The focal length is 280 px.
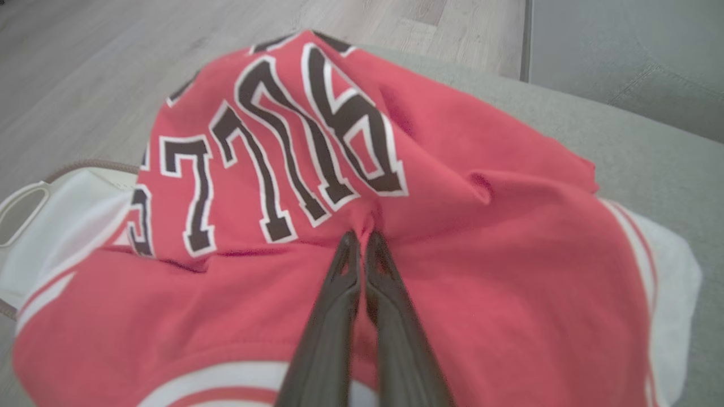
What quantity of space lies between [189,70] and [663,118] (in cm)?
105.4

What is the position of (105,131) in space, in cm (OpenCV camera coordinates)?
(-66.0, -21.8, 68.1)

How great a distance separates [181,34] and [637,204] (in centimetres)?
117.5

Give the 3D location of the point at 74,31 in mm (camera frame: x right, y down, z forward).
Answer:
(-964, -620, 851)

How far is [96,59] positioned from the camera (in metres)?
0.792

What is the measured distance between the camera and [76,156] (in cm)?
64.3

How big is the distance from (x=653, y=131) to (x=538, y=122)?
0.326ft

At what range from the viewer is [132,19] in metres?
0.886

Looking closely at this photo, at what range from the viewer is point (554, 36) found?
566 millimetres

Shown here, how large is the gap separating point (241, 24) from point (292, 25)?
16.9 cm

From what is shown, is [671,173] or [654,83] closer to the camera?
[671,173]

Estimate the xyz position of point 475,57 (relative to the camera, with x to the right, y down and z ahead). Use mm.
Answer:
(356, -502, 860)

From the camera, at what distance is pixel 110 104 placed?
2.357 ft

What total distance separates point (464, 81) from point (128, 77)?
3.205 ft

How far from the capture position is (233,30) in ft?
2.863

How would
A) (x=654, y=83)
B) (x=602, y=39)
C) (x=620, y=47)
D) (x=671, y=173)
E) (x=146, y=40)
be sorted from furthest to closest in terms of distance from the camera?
(x=146, y=40) > (x=602, y=39) > (x=620, y=47) > (x=654, y=83) > (x=671, y=173)

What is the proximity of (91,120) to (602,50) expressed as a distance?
1.119 metres

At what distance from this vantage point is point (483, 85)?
22.7 centimetres

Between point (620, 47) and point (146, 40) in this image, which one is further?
point (146, 40)

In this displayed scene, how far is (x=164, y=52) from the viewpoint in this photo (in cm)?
81.8

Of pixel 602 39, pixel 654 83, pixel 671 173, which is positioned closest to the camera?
pixel 671 173

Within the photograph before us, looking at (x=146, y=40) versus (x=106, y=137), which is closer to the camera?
(x=106, y=137)

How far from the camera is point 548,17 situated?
0.635 metres
